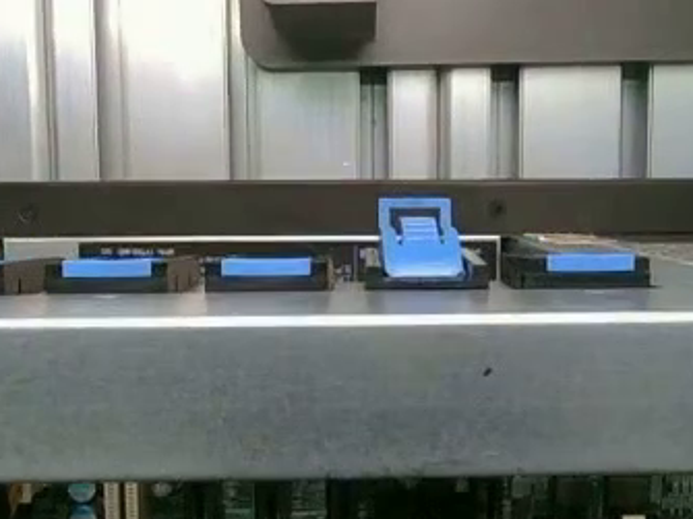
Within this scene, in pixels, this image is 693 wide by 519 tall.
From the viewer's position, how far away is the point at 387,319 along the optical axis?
8.3cm

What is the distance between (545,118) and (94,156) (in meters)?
0.138

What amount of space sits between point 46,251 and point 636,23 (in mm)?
187

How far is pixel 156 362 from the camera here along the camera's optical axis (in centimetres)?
8.2

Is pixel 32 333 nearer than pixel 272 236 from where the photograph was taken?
Yes

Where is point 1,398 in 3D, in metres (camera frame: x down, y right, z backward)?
(0.014, -0.035, -0.083)

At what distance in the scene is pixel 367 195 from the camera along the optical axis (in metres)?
0.240

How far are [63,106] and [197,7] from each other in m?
0.051

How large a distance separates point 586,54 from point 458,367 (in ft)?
0.615

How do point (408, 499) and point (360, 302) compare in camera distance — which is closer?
point (360, 302)

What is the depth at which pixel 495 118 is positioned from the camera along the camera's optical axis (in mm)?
249

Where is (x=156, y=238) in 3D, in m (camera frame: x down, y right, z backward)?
(-0.006, -0.056, -0.242)

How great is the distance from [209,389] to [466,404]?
0.085 feet

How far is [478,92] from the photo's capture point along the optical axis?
248mm

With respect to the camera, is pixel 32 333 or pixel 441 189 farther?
pixel 441 189

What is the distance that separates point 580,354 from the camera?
8.2cm

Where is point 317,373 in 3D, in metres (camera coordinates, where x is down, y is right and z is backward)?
(0.012, -0.003, -0.082)

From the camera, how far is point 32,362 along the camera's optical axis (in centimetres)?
8.3

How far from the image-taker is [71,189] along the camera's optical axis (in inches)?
9.56

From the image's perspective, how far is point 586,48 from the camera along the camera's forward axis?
0.244 meters
